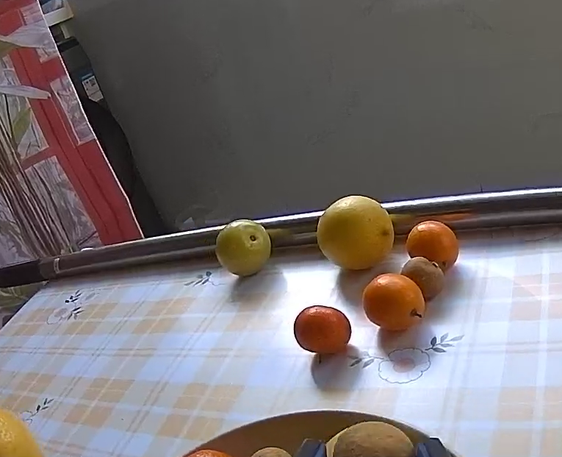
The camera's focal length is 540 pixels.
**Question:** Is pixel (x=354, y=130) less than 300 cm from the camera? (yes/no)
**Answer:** Yes.

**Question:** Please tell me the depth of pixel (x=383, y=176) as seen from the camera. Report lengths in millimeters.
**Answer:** 1529 mm.

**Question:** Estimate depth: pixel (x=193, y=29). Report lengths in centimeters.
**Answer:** 153 cm.

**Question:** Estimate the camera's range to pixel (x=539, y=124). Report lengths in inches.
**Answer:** 50 in.

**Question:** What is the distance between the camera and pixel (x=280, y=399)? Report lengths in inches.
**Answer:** 13 in.

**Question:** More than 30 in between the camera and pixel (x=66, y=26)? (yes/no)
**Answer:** Yes.

